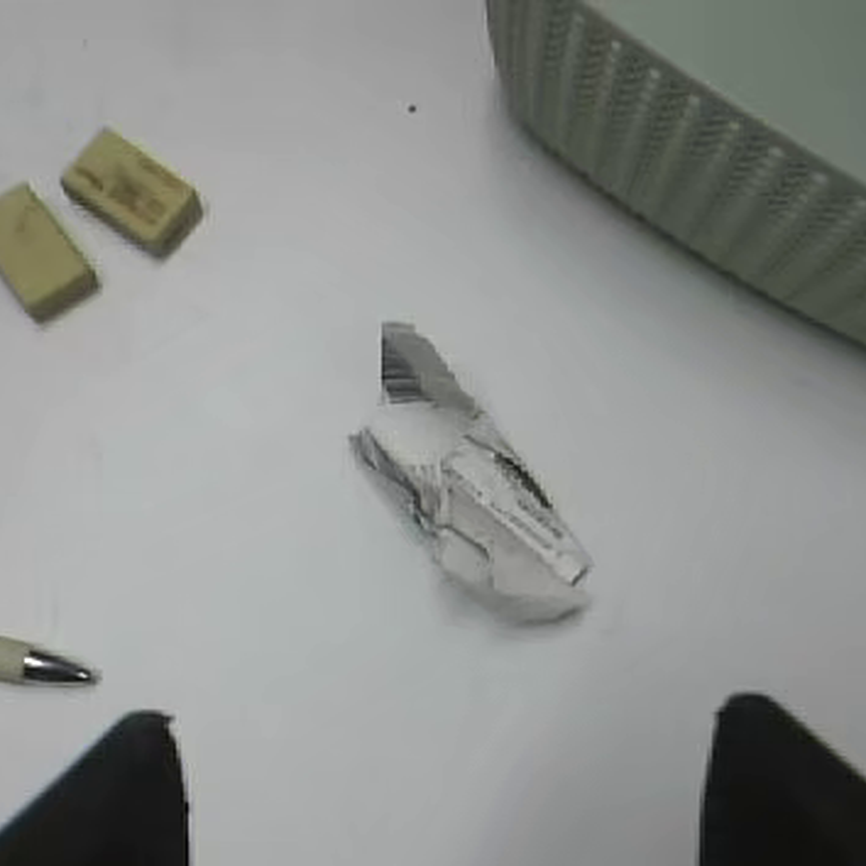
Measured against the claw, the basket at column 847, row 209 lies right.
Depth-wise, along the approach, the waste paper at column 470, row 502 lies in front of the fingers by 21.1 cm.
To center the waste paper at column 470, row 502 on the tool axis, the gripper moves 1.0 cm right and 5.6 cm down.
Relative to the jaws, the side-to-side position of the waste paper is 1.0 cm right.
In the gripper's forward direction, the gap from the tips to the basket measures 18.6 cm.
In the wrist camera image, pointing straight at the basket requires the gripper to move up.
